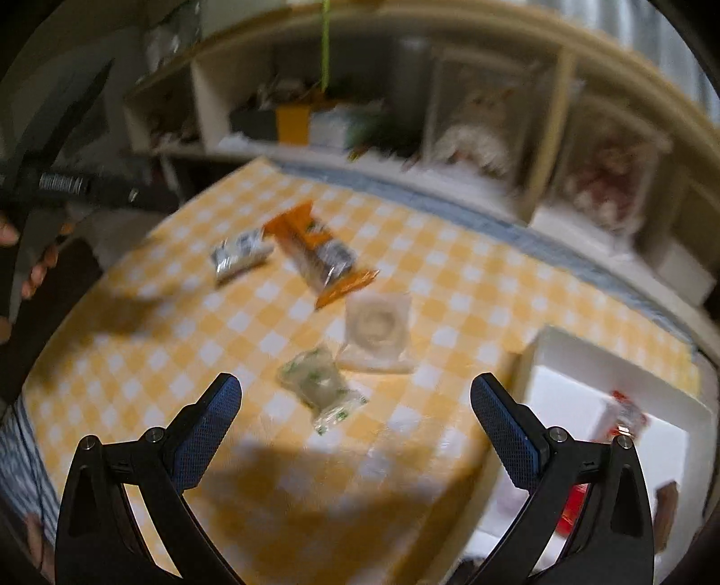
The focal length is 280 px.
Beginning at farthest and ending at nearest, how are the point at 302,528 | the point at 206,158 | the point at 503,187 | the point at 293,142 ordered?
the point at 206,158 → the point at 293,142 → the point at 503,187 → the point at 302,528

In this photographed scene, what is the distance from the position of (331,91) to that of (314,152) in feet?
0.753

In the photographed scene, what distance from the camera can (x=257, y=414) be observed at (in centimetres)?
17.6

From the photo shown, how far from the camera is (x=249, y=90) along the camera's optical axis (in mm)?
536

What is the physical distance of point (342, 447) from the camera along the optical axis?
16.4 cm

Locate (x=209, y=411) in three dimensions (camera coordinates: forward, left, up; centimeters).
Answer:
(7.8, 4.8, -3.9)

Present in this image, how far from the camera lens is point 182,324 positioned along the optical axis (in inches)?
8.62

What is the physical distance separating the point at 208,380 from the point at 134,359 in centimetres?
8.8

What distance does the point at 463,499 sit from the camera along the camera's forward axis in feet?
0.446

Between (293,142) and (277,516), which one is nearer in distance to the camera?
(277,516)

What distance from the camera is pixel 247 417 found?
0.174 metres

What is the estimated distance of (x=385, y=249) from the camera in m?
0.272

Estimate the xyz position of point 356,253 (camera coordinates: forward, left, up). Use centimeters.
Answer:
(27.2, -0.2, 4.1)

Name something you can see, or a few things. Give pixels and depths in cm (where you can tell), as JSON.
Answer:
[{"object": "orange packet", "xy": [317, 254], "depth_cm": 23.5}, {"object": "white box", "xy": [563, 360], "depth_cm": 17.3}, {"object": "pale round-snack packet", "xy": [378, 331], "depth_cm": 21.4}, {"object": "red-and-white packet", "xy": [623, 416]}]

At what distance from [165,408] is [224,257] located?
0.143m

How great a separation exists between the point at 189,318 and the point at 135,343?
66 mm

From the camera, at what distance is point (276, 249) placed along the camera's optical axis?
0.275 metres

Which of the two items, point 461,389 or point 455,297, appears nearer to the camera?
point 461,389
